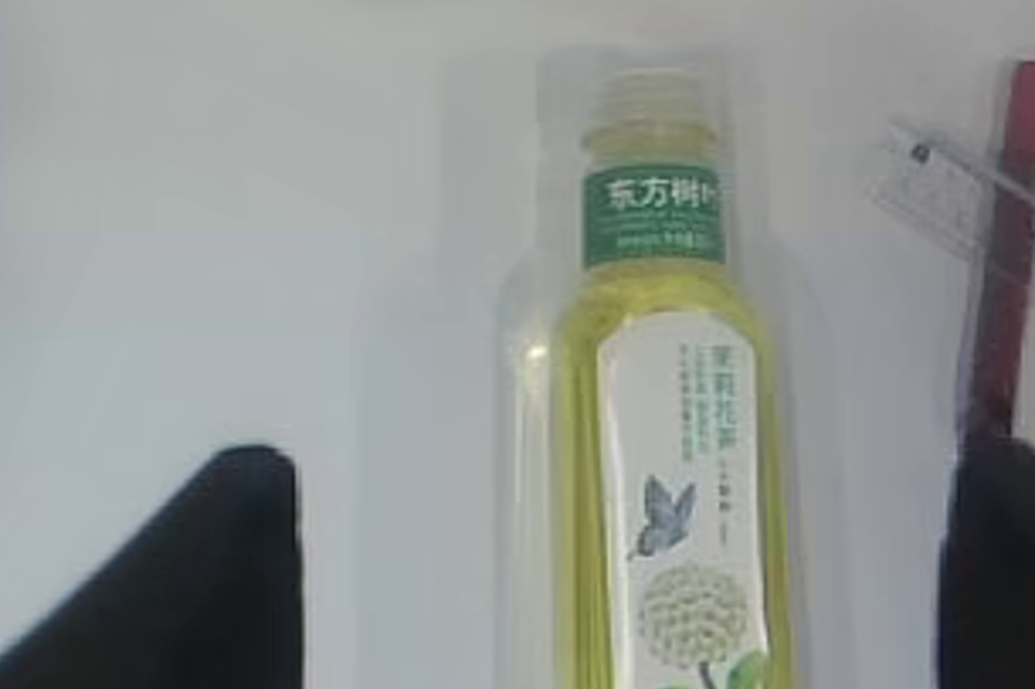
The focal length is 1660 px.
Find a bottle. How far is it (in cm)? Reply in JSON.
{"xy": [676, 649], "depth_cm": 42.3}
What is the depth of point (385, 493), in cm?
48.2
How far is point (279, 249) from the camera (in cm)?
49.8
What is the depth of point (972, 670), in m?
0.110
